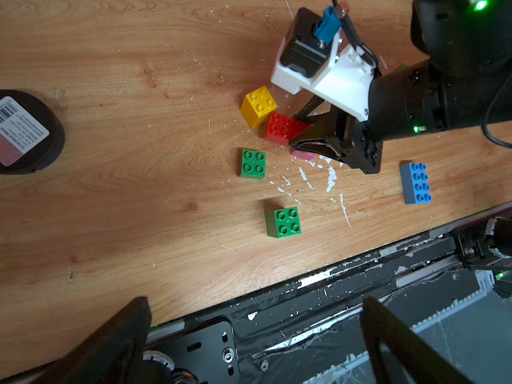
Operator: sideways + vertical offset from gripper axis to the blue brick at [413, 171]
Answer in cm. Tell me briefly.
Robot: The gripper should go 25.8cm to the right and 4.9cm down.
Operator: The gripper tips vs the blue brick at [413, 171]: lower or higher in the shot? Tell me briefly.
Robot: In the shot, the gripper tips appear lower than the blue brick at [413, 171].
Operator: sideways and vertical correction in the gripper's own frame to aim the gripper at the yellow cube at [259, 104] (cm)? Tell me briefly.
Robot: Shift 0.8cm to the right and 5.1cm up.
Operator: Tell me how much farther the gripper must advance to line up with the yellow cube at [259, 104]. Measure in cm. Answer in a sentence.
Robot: Depth-wise, along the approach, the yellow cube at [259, 104] lies in front of the fingers by 22.1cm.
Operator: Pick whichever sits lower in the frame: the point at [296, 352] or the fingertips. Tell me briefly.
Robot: In the frame, the point at [296, 352] appears lower than the fingertips.
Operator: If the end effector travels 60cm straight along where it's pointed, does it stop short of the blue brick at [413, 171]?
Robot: no
